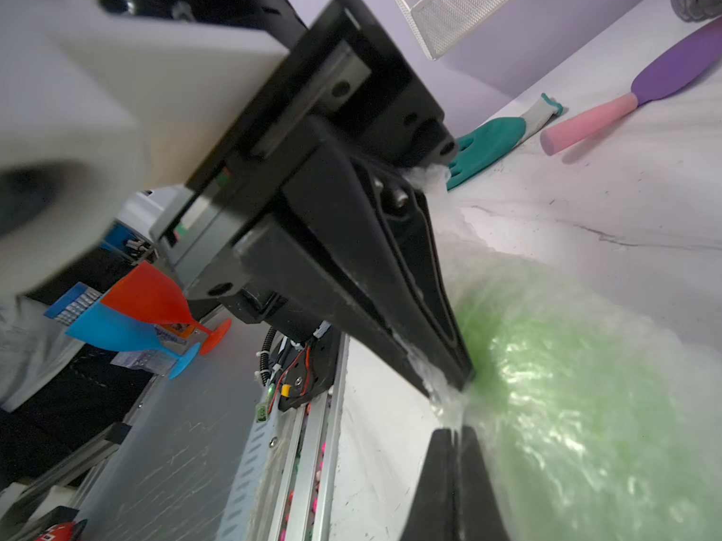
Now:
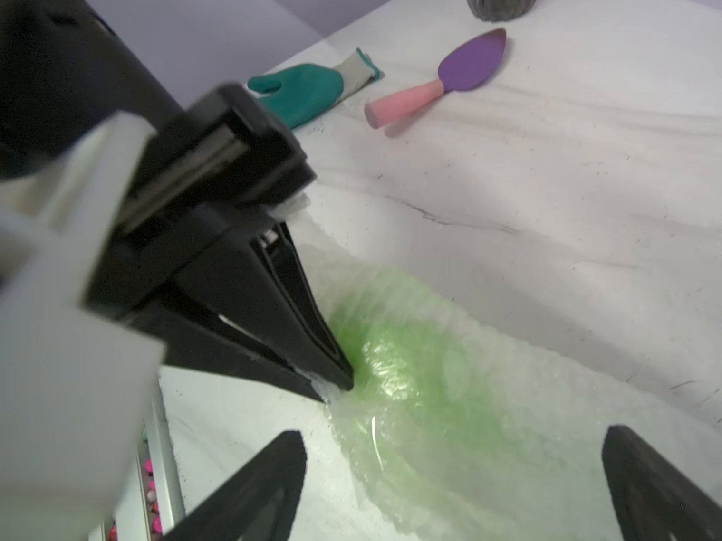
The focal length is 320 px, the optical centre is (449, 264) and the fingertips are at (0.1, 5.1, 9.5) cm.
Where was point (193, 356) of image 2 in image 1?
[296, 283]
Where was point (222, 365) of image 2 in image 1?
[320, 305]
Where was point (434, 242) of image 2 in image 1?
[613, 266]
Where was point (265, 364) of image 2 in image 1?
[362, 316]
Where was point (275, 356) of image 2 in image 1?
[373, 308]
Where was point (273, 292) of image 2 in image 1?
[370, 221]
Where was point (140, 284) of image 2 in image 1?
[254, 194]
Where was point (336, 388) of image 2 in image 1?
[443, 380]
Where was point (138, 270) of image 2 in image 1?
[254, 180]
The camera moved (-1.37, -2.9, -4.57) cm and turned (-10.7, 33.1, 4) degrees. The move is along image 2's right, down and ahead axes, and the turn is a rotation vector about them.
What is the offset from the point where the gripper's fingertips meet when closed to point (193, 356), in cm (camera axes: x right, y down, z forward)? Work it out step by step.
In image 1: (296, 283)
Lens distortion: small
Corrected for the turn = (296, 283) rotated by (10.7, -33.1, -4) degrees = (-77, 241)
Parallax in x = -77 - 193 = -270 px
Pixels from centre = -77 - 449 = -526 px
Depth = (focal length * move right - pixels from centre * move ahead) / parallax = (320 * (-1.37) - (-526) * (-4.57)) / (-270) = (-438.4 - 2403.82) / (-270) = -2842.22 / (-270) = 10.5 cm
Right of the camera: about -8.4 cm
Down from the camera: about 2.8 cm
Offset = (right, down, depth) - fingertips = (-8.4, 2.8, 10.5) - (0.1, 5.1, 9.5) = (-8.5, -2.3, 1.0) cm
Is that point where the fingertips would close? no
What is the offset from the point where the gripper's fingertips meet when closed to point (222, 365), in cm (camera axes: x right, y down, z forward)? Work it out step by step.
In image 1: (320, 305)
Lens distortion: small
Corrected for the turn = (320, 305) rotated by (10.7, -33.1, -4) degrees = (0, 273)
Parallax in x = 0 - 222 = -222 px
Pixels from centre = 0 - 449 = -449 px
Depth = (focal length * move right - pixels from centre * move ahead) / parallax = (320 * (-1.37) - (-449) * (-4.57)) / (-222) = (-438.4 - 2051.93) / (-222) = -2490.33 / (-222) = 11.2 cm
Right of the camera: about -8.0 cm
Down from the camera: about 3.3 cm
Offset = (right, down, depth) - fingertips = (-8.0, 3.3, 11.2) - (0.1, 5.1, 9.5) = (-8.1, -1.8, 1.7) cm
Is that point where the fingertips would close? no
